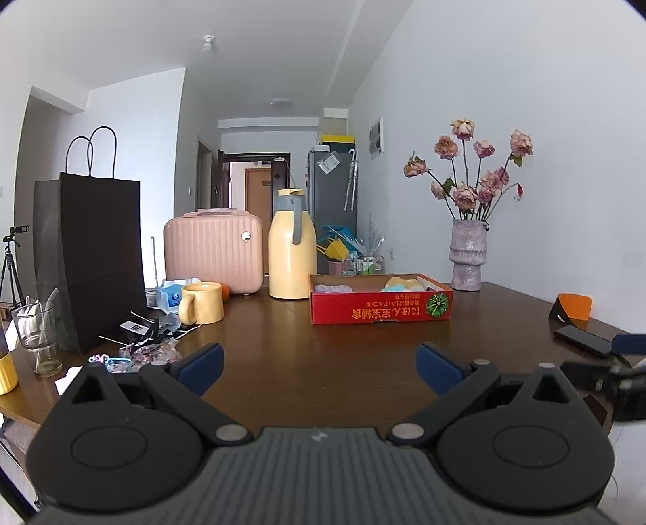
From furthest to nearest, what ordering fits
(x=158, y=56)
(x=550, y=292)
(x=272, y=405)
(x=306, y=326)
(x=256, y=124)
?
(x=256, y=124), (x=158, y=56), (x=550, y=292), (x=306, y=326), (x=272, y=405)

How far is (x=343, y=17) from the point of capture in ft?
6.136

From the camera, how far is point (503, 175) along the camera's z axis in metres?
0.813

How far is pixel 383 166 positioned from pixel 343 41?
1309 mm

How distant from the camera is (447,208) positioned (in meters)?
1.470

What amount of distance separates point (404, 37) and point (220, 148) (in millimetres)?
3793

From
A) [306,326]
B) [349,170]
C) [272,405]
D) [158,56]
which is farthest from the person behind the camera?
[349,170]

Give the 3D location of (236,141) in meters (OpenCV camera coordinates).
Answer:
(-1.468, -2.215, 4.759)

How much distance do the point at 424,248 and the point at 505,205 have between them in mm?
800

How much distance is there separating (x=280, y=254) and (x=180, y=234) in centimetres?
30.5

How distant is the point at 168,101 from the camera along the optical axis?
257.0 cm

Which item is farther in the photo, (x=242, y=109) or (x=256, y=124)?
(x=256, y=124)

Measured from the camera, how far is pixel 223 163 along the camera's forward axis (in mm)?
4716

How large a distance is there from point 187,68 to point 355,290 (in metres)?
3.258

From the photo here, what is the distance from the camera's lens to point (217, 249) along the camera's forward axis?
0.835 m

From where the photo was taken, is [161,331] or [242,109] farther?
[242,109]

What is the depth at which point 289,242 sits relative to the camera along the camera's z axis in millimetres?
820

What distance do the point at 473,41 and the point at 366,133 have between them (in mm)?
2020

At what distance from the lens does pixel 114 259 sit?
51.6 centimetres

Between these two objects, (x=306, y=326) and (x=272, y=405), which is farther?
(x=306, y=326)

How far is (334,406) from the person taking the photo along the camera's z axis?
1.137ft

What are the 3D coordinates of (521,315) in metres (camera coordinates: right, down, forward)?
(0.522, 0.120, 0.659)

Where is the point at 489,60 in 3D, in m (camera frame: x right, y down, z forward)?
(0.712, -0.882, 0.897)
